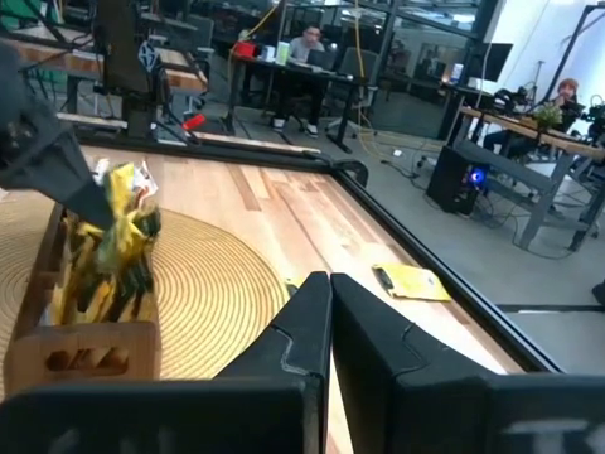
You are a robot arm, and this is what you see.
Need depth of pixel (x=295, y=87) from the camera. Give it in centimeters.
445.4 centimeters
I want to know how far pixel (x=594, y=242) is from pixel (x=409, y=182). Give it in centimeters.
173.7 centimeters
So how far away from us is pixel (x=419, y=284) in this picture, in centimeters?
47.6 centimeters
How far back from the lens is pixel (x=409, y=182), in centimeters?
412.9 centimeters
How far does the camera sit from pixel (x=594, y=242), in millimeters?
3715 millimeters
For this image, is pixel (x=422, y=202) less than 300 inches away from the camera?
Yes
